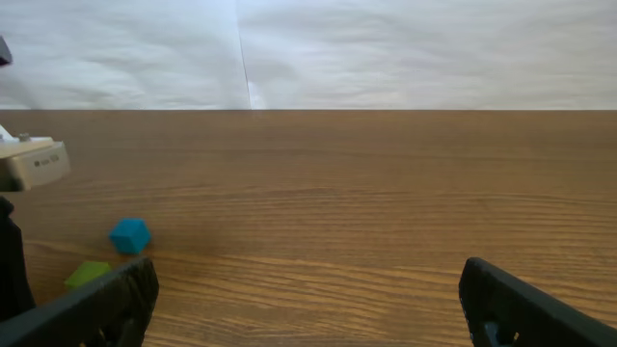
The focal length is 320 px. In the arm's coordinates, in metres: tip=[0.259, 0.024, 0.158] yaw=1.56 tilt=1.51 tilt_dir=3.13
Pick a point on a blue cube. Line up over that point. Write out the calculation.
Blue cube: pixel (130, 236)
Spot straight below the gripper: below the picture
Error right in the picture ≈ -0.198 m
Error up in the picture ≈ 0.175 m
Picture right, in the arm's axes = (cos(yaw), sin(yaw)) = (cos(1.56), sin(1.56)) = (0.011, 1.000)
Picture up, in the arm's axes = (-sin(yaw), cos(yaw)) = (-1.000, 0.011)
Move = error right × picture right + error up × picture up = -0.198 × (0.011, 1.000) + 0.175 × (-1.000, 0.011) = (-0.177, -0.196) m
Goal = tip + move = (0.259, 0.024) + (-0.177, -0.196) = (0.082, -0.172) m
Distance to move = √((-0.177)² + (-0.196)²) = 0.264 m
Lined up to begin with (within 0.02 m)? 0.264 ≥ 0.02, so no
